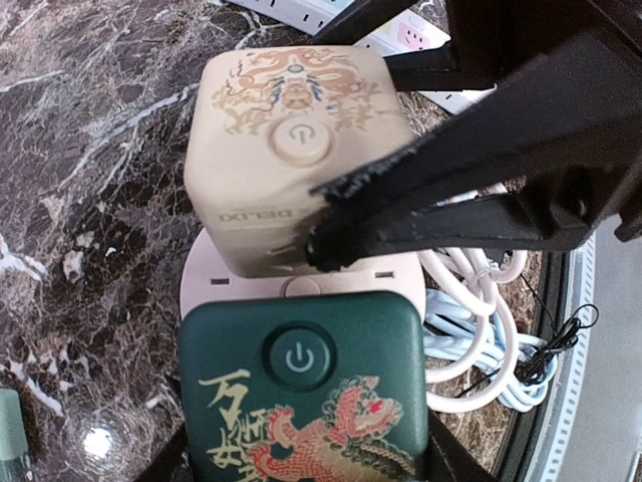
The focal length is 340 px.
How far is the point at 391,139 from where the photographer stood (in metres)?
0.077

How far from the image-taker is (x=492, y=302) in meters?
0.157

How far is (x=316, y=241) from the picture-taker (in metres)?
0.079

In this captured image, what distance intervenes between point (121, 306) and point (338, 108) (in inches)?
5.71

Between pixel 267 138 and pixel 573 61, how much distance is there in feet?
0.213

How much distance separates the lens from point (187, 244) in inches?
6.97

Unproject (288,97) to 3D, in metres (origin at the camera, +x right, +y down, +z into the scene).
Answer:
(-0.006, -0.036, 0.082)

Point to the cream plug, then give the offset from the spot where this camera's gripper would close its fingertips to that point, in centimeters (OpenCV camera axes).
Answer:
(286,141), offset (-0.8, -7.6, -1.8)

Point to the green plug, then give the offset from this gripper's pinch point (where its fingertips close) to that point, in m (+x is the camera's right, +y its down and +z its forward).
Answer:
(300,403), offset (-0.005, -0.020, -0.025)

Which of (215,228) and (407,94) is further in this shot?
(407,94)

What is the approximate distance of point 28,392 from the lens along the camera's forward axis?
0.125m

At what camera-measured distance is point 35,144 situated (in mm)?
154

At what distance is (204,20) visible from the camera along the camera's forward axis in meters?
0.216

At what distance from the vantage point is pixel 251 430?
0.215ft

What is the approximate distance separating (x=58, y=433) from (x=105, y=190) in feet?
0.443

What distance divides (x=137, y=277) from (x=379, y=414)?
0.144 metres

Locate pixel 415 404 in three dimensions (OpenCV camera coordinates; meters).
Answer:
(0.023, 0.036, 0.068)

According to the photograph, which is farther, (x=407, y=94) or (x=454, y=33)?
(x=407, y=94)

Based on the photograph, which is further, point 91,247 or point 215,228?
point 91,247
